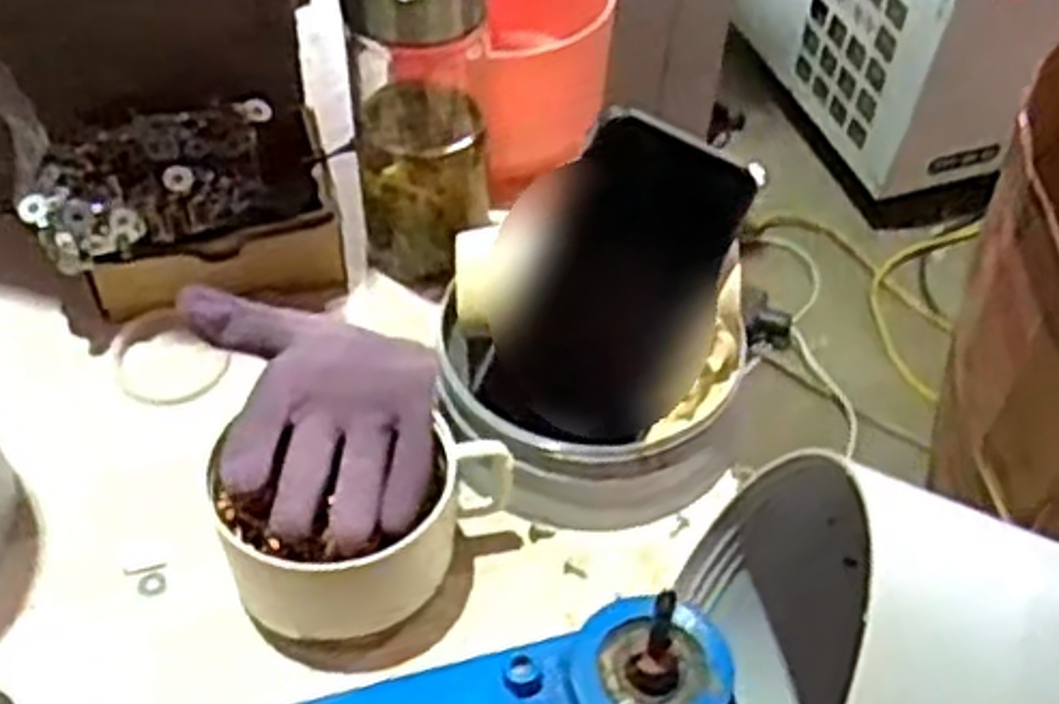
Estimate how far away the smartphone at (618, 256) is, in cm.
61.3
